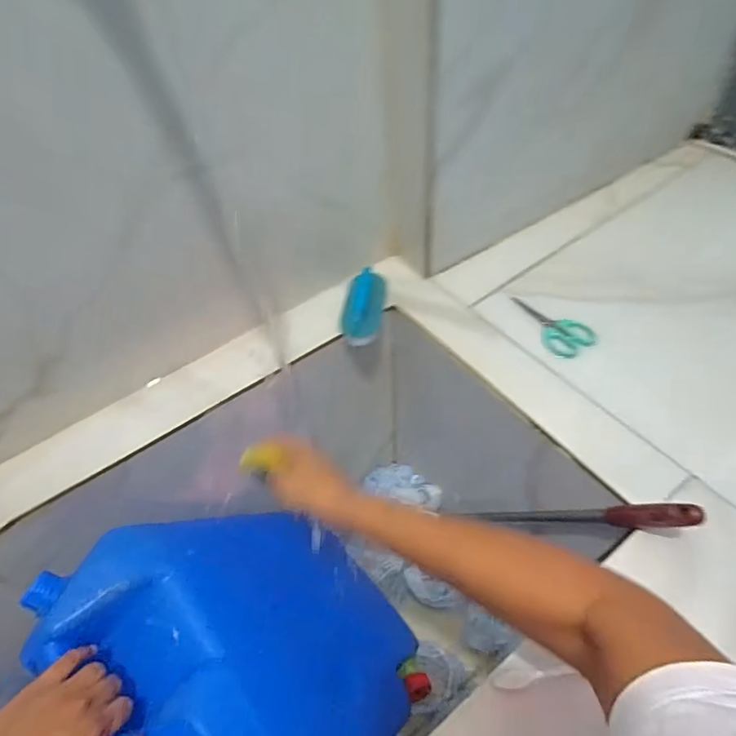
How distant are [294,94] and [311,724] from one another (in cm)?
64.3

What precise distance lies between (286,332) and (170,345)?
154mm

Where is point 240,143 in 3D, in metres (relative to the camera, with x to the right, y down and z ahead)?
(-0.145, -0.255, 0.566)

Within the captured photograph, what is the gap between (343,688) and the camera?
498 mm

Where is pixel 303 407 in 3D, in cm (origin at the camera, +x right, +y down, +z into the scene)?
(-8.7, 5.4, 67.8)

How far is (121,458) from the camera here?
583mm

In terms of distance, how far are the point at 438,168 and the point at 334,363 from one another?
0.932ft

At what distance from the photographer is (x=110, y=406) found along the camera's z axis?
60.7 centimetres

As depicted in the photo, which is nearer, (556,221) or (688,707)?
(688,707)

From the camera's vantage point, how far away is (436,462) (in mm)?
881

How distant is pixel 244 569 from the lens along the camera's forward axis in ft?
1.73

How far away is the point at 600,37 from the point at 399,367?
0.52m

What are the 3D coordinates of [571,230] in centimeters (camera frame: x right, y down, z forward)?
(32.7, -22.1, 80.3)

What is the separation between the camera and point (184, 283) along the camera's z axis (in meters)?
0.59

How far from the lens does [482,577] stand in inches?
13.57

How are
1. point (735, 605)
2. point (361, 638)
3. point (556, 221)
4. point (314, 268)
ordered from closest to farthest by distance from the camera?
point (735, 605) → point (361, 638) → point (314, 268) → point (556, 221)

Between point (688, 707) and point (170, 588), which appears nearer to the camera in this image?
point (688, 707)

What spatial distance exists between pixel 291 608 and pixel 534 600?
0.28m

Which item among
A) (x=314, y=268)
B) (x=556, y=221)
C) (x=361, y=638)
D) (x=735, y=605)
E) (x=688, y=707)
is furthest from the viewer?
(x=556, y=221)

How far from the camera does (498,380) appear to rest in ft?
2.17

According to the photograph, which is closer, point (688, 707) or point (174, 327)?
point (688, 707)

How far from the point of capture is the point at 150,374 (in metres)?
0.61

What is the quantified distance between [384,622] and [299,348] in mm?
375
